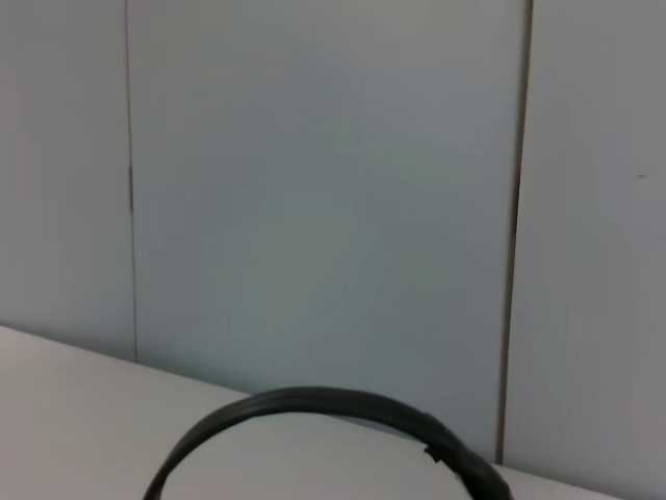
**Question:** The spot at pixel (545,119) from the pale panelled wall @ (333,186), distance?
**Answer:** about 177 millimetres

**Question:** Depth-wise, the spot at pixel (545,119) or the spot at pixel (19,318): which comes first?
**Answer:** the spot at pixel (545,119)

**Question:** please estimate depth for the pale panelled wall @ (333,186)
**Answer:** about 518 millimetres

